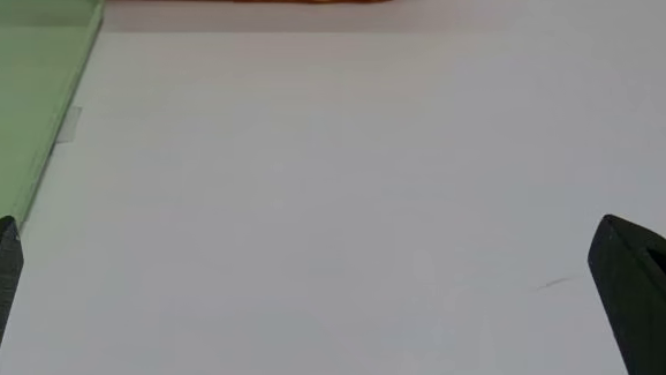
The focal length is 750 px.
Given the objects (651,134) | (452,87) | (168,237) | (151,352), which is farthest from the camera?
(452,87)

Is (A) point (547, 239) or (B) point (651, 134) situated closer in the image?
(A) point (547, 239)

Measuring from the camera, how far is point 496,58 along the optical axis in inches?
16.87

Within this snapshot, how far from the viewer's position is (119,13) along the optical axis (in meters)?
0.446

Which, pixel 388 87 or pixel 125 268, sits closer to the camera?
pixel 125 268

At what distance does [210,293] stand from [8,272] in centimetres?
15.7

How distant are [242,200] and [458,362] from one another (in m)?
0.112

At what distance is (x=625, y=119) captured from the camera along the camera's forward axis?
1.258 feet

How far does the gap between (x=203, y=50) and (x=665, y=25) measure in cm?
27.0

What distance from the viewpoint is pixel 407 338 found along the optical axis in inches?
9.96

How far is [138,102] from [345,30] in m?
0.137

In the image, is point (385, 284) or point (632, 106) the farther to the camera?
point (632, 106)

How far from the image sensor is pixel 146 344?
0.787 feet

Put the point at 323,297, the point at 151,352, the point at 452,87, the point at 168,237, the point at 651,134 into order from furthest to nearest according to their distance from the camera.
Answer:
the point at 452,87
the point at 651,134
the point at 168,237
the point at 323,297
the point at 151,352

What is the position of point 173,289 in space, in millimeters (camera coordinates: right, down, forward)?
(-57, 36, 262)

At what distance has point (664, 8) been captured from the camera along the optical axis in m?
0.497

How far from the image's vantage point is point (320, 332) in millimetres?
251

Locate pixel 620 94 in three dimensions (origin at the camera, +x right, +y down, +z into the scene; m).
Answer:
(0.143, -0.045, 0.405)

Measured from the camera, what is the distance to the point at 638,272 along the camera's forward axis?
0.106 m

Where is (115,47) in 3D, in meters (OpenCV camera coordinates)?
(-0.120, -0.076, 0.410)

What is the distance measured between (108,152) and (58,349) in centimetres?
11.7

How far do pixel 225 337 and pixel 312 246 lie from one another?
58 millimetres

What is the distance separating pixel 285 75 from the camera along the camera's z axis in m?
0.397
